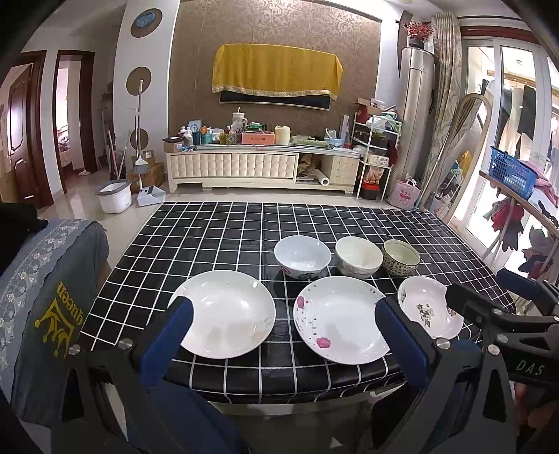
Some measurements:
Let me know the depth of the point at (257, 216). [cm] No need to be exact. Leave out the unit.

64

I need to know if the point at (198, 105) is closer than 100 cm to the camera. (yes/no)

No

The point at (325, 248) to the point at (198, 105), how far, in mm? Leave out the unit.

1964

